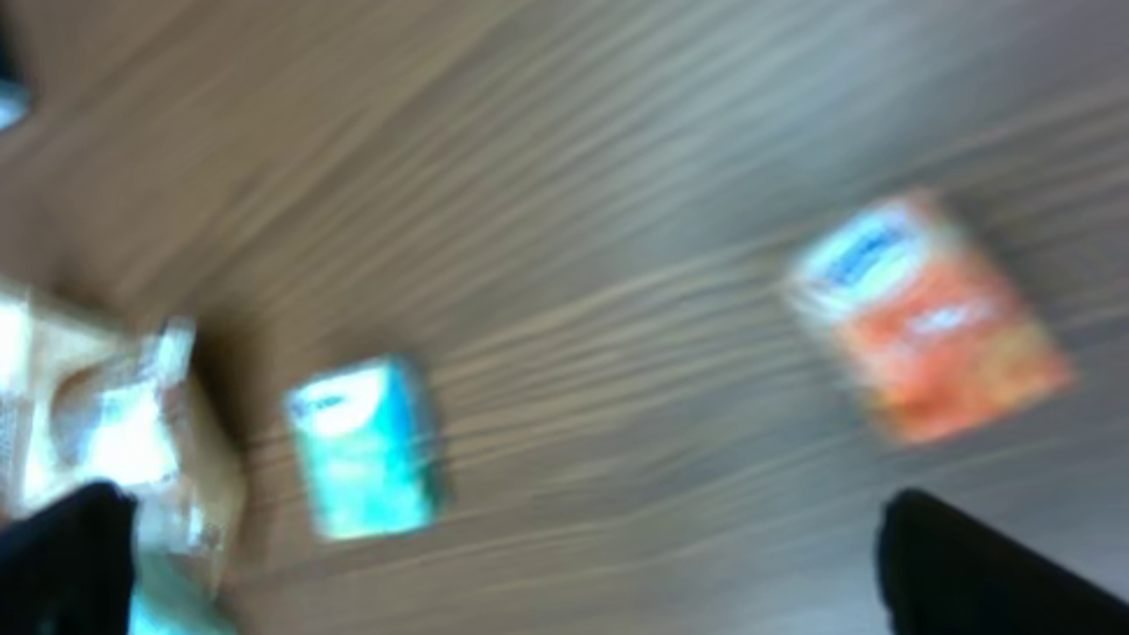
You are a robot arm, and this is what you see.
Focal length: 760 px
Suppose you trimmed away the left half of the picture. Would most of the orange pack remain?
yes
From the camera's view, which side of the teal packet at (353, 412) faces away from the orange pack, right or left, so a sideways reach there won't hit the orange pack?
left
